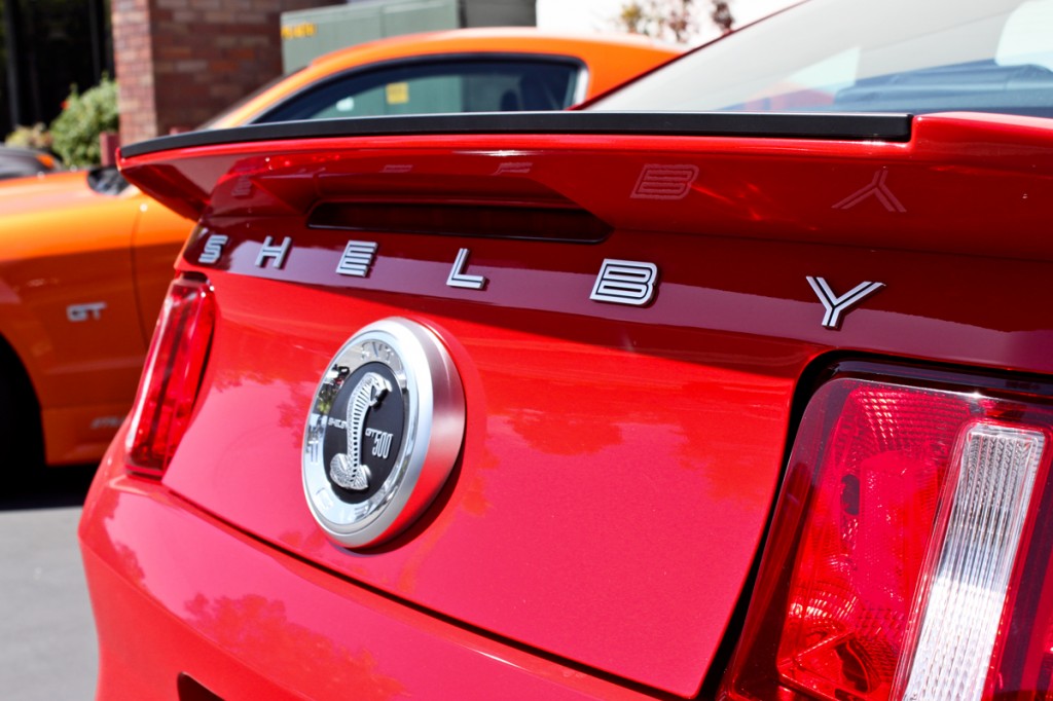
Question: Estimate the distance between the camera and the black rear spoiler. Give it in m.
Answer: Roughly 1.24 m.

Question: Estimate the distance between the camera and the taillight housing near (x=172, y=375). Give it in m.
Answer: Roughly 1.64 m.

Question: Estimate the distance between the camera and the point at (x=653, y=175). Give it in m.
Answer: Roughly 1.20 m.

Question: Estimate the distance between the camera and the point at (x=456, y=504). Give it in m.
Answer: Roughly 1.31 m.

